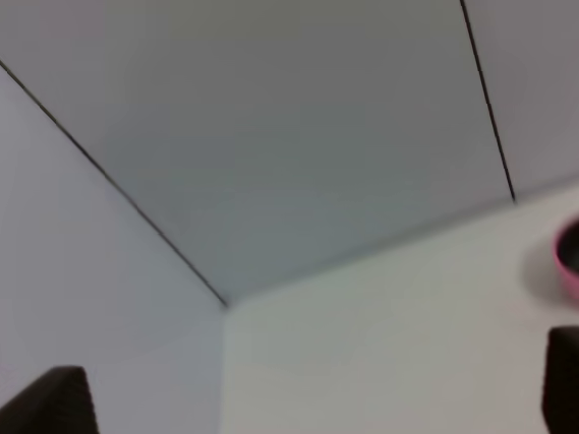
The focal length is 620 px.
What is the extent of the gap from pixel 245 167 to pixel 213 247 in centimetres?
13.8

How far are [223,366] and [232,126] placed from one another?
1.032 feet

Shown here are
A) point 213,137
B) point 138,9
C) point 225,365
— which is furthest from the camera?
point 225,365

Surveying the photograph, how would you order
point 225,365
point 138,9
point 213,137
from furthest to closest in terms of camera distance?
point 225,365, point 213,137, point 138,9

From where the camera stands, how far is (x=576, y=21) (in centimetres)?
58.3

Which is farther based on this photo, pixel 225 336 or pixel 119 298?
pixel 225 336

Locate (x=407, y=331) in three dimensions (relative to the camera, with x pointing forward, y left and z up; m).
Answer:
(0.701, -0.135, -0.131)

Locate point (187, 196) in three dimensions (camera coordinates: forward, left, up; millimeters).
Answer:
(712, 117, 23)

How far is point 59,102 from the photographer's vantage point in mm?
614

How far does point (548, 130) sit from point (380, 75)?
0.210 metres

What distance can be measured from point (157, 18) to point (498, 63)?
0.328m

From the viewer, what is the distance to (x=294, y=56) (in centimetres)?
58.8

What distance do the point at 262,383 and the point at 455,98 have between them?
1.299 feet

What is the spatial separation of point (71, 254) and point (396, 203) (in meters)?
0.367

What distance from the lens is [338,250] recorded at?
79.1 cm

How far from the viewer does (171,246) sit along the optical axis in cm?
77.7

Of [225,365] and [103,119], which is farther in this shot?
[225,365]

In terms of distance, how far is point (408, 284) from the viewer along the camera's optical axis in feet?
2.435

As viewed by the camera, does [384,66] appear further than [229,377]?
No

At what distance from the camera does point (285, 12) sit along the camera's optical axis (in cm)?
55.5

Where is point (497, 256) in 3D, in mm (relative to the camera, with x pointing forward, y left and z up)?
(713, -241, -46)

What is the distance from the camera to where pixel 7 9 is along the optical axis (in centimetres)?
54.2

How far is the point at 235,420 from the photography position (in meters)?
0.723
